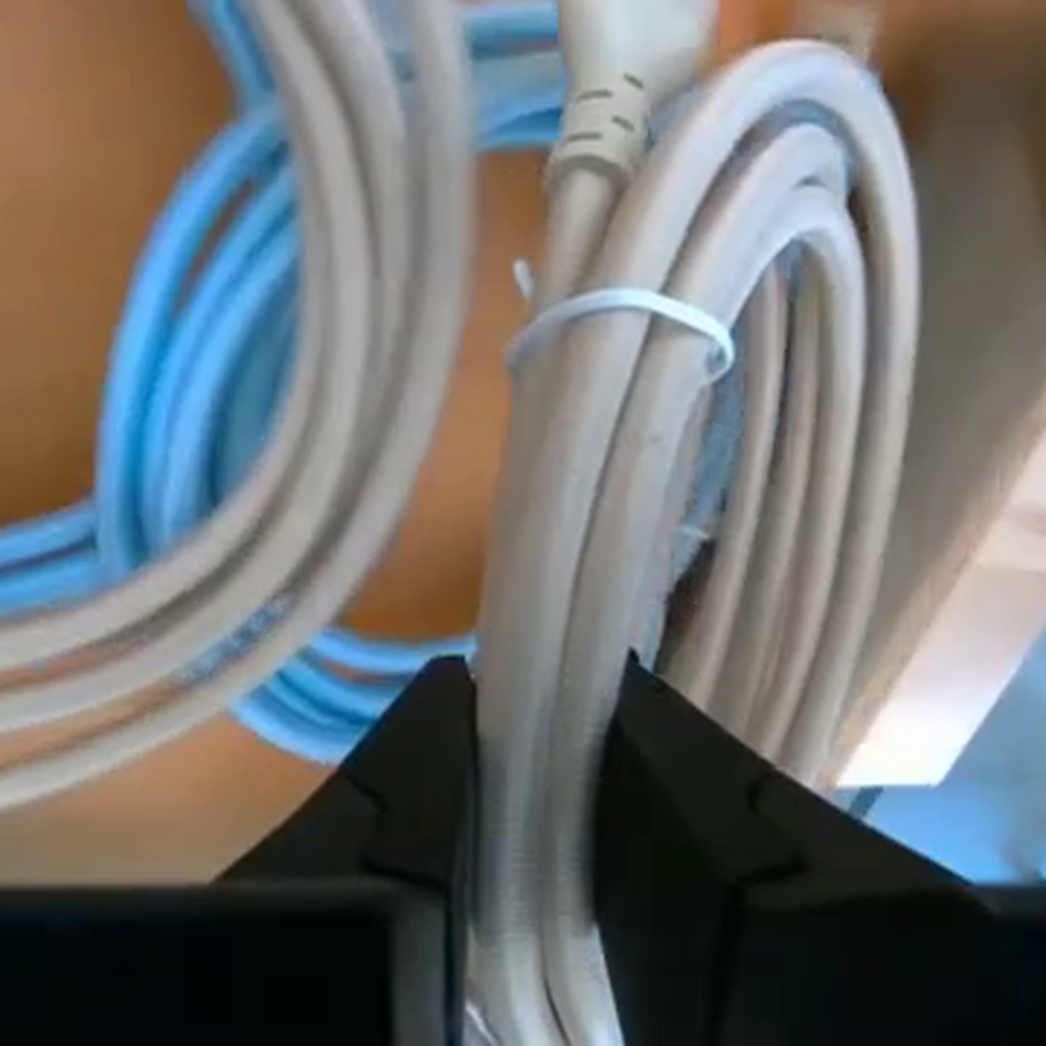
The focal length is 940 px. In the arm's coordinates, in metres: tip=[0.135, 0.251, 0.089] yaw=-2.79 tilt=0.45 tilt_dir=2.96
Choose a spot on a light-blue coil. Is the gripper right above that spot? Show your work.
Light-blue coil: pixel (216, 382)
Spot straight below the gripper: (380, 508)
Error right in the image: about -0.019 m
Error up in the image: about 0.017 m
Image right, in the arm's axes = (cos(yaw), sin(yaw)) = (cos(-2.79), sin(-2.79)) = (-0.939, -0.344)
Image up, in the arm's axes = (-sin(yaw), cos(yaw)) = (0.344, -0.939)
Move = error right * image right + error up * image up = -0.019 * (-0.939, -0.344) + 0.017 * (0.344, -0.939) = (0.024, -0.009) m
Goal = tip + move = (0.135, 0.251) + (0.024, -0.009) = (0.159, 0.242) m
Distance to move = sqrt(0.024^2 + (-0.009)^2) = 0.026 m
Lined up (within 0.02 m)? 0.026 >= 0.02, so no
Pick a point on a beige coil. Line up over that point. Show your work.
Beige coil: pixel (652, 382)
Spot straight below the gripper: (380, 508)
Error right in the image: about 0.010 m
Error up in the image: about 0.039 m
Image right, in the arm's axes = (cos(yaw), sin(yaw)) = (cos(-2.79), sin(-2.79)) = (-0.939, -0.344)
Image up, in the arm's axes = (-sin(yaw), cos(yaw)) = (0.344, -0.939)
Move = error right * image right + error up * image up = 0.010 * (-0.939, -0.344) + 0.039 * (0.344, -0.939) = (0.004, -0.040) m
Goal = tip + move = (0.135, 0.251) + (0.004, -0.040) = (0.139, 0.211) m
Distance to move = sqrt(0.004^2 + (-0.040)^2) = 0.040 m
Lined up before the move (within 0.02 m)? 0.040 >= 0.02, so no
